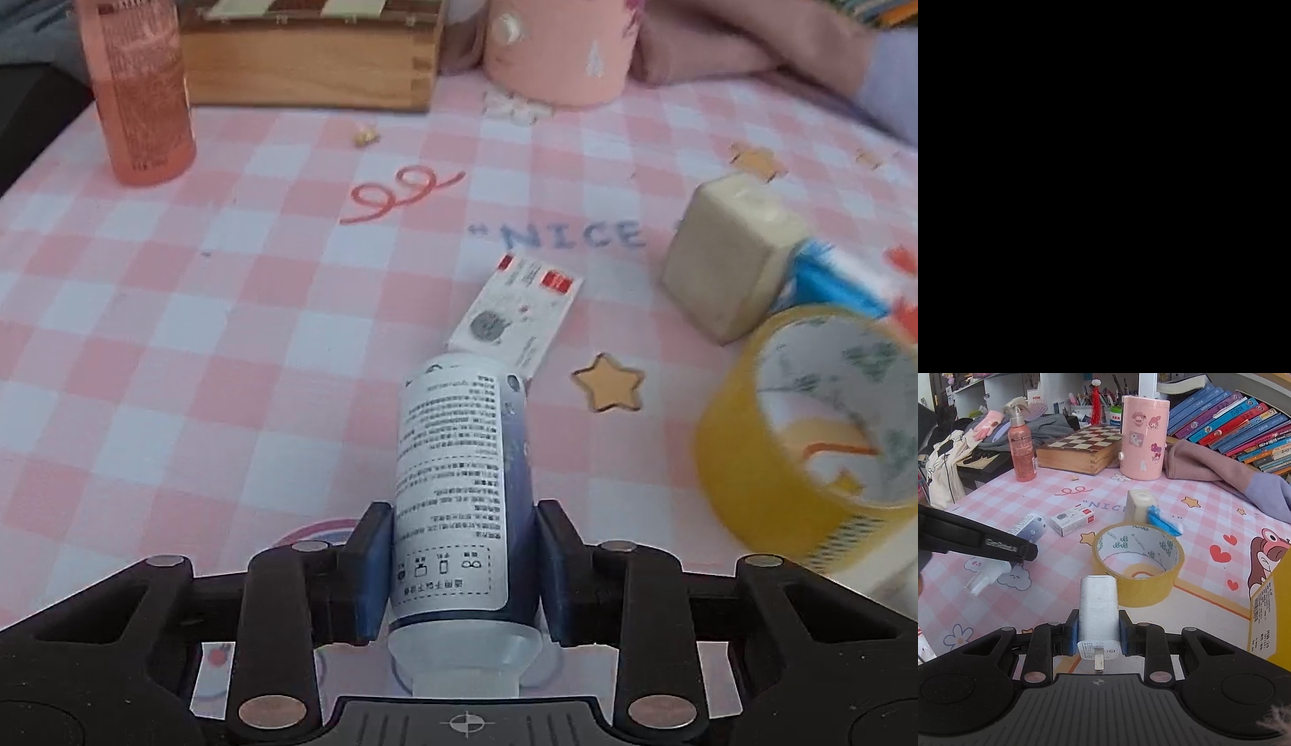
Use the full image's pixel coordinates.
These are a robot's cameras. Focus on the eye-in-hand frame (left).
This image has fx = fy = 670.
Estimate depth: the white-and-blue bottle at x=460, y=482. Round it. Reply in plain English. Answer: The white-and-blue bottle at x=460, y=482 sits about 0.13m away.
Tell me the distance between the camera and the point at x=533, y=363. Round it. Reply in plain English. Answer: I'd say 0.21m.
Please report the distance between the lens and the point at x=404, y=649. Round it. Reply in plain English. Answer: Roughly 0.12m.
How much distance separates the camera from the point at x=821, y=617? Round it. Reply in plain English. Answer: About 0.08m.
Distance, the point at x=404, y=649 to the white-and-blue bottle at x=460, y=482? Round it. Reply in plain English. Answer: It's about 0.04m.
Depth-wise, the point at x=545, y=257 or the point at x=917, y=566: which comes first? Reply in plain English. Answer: The point at x=917, y=566.
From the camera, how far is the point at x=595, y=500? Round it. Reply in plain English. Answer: About 0.20m from the camera.
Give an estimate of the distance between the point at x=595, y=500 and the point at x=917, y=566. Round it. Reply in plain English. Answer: My estimate is 0.10m.
